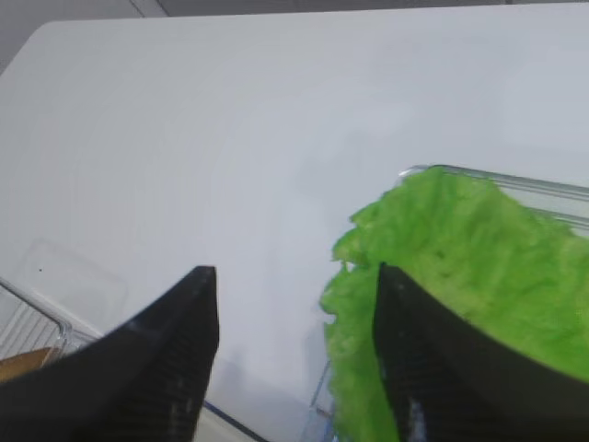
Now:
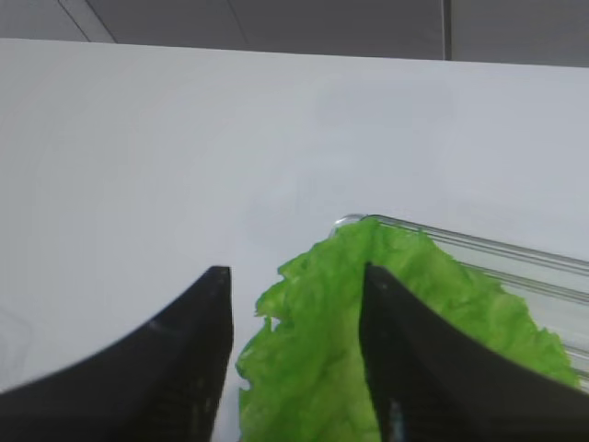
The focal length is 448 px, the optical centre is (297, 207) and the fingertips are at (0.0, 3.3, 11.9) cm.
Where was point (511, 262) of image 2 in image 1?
[582, 205]
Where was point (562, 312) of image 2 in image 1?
out of view
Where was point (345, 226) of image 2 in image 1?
[411, 176]
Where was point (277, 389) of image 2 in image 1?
[360, 321]
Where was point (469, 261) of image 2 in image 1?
[537, 205]
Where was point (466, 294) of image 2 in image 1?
[534, 238]
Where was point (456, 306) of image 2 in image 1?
[524, 249]
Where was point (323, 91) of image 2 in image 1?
[381, 46]
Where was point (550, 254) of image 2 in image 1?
out of view
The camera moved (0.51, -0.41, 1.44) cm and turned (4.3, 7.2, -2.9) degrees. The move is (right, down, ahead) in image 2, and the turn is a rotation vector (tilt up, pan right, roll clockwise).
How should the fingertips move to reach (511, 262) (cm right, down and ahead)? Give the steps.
In image 1: (582, 205)
Lens distortion: small, but the shift is too small to rely on once the turn is undone
Depth by eye: about 20.4 cm
Right of the camera = (x - centre x) * depth / focal length = (511 - 297) * 20.4 / 448 = 9.7 cm
Down from the camera = (y - centre y) * depth / focal length = (262 - 207) * 20.4 / 448 = 2.5 cm
From the fingertips = (right, down, depth) - fingertips = (9.7, 2.5, 20.4) - (0.0, 3.3, 11.9) = (9.7, -0.8, 8.5) cm
Would the fingertips close on that exact spot? no
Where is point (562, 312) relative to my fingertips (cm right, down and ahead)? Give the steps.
In image 1: out of view, so can't triangulate
Depth by eye: about 19.4 cm
Right of the camera = (x - centre x) * depth / focal length = (562 - 297) * 19.4 / 448 = 11.5 cm
Down from the camera = (y - centre y) * depth / focal length = (312 - 207) * 19.4 / 448 = 4.5 cm
From the fingertips = (right, down, depth) - fingertips = (11.5, 4.5, 19.4) - (0.0, 3.3, 11.9) = (11.5, 1.2, 7.5) cm
Would the fingertips close on that exact spot? no
